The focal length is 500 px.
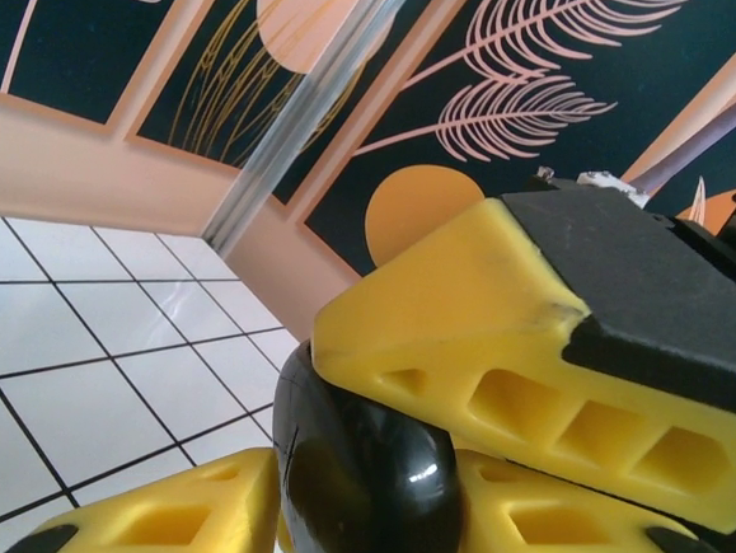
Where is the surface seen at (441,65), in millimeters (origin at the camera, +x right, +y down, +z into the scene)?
(101, -291, 702)

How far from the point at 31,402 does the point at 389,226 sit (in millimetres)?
499

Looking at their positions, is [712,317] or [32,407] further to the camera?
[32,407]

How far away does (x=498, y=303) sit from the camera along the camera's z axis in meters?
0.067

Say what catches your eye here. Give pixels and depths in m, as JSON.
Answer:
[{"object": "glossy black case", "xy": [368, 490], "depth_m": 0.068}]

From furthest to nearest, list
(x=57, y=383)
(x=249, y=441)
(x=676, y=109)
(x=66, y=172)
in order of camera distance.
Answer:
(x=676, y=109) > (x=66, y=172) > (x=249, y=441) > (x=57, y=383)

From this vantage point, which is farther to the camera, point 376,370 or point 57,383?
point 57,383

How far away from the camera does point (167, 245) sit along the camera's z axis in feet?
2.190

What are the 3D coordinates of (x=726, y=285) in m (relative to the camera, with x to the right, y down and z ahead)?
(0.052, 0.001, 0.074)

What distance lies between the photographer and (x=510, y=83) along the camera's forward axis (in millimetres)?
668

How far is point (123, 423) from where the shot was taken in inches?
15.04

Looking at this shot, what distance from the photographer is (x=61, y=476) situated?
1.034 ft

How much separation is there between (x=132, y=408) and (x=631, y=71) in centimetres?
65.4

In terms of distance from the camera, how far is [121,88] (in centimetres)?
53.0

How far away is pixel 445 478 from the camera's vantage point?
0.233 feet

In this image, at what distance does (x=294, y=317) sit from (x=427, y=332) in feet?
2.385

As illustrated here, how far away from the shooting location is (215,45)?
1.914 feet

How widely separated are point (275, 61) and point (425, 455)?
2.275 ft
